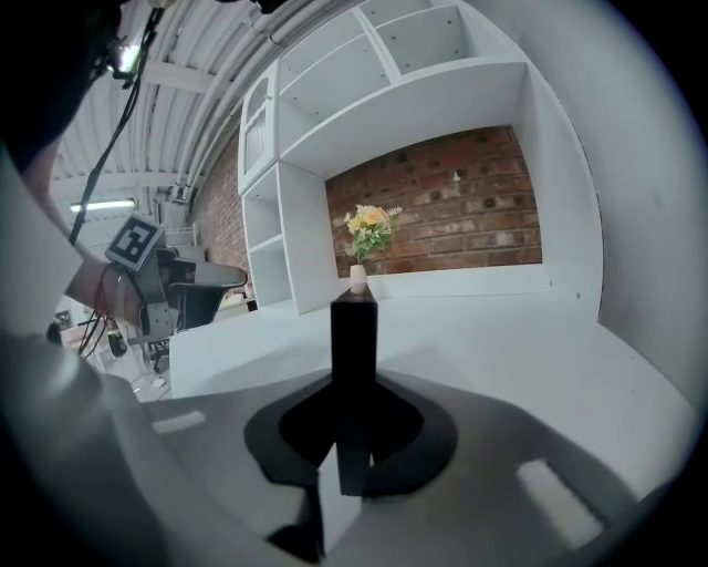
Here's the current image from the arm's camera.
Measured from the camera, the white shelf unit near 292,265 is 47.8 cm away.
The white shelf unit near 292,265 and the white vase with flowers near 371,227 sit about 25.2 cm from each other.
